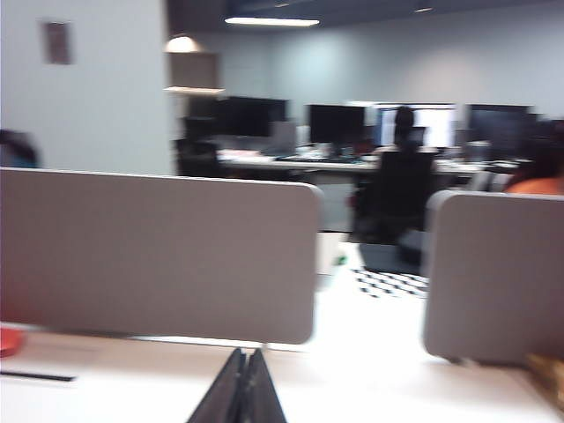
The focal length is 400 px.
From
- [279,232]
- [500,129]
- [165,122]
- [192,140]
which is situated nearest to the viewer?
[279,232]

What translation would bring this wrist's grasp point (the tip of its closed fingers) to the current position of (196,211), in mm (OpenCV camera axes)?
(-155, -36, 631)

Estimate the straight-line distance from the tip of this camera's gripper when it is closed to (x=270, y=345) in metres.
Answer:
0.779

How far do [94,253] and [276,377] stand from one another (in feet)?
1.359

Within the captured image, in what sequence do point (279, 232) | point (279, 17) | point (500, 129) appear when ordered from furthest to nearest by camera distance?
1. point (279, 17)
2. point (500, 129)
3. point (279, 232)

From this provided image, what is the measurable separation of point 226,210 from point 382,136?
3.324 metres

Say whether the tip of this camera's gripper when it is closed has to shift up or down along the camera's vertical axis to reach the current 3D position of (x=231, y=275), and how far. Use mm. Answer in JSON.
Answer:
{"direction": "down", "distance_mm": 87}

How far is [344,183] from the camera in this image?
410.7cm

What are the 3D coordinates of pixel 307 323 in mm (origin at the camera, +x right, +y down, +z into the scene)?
(39, 221, 781)

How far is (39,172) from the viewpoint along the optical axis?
72.4cm

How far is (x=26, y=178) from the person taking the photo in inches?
28.71

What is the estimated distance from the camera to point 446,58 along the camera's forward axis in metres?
4.802

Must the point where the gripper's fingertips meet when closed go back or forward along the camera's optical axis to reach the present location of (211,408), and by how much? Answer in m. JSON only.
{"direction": "back", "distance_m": 0.018}

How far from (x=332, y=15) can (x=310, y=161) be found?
2.365 meters

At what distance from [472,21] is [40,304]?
5.208m

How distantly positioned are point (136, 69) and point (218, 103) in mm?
1684

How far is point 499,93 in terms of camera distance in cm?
460.3

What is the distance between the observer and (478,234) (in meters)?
0.721

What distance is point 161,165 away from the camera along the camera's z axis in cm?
246.3

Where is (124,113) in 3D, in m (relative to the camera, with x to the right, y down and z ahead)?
(-0.913, -0.545, 2.262)

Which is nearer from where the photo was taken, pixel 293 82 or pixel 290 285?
pixel 290 285

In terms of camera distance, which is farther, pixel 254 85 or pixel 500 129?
pixel 254 85

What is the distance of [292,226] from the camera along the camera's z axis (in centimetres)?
72.4

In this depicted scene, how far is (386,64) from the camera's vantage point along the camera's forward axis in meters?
5.044

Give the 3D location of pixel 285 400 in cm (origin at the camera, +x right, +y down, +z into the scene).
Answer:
(-0.2, 32.3, 68.2)

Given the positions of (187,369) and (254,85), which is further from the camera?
(254,85)

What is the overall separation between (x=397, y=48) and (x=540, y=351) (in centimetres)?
485.9
